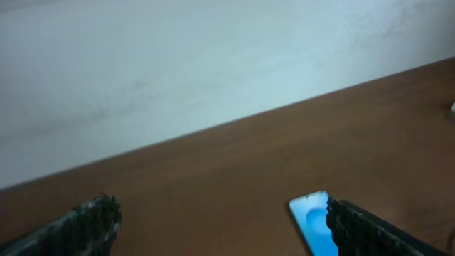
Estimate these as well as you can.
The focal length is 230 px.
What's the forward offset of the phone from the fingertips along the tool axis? Looks like 23.5 cm.
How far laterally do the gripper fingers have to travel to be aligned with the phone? 14.4 cm to the right, approximately.
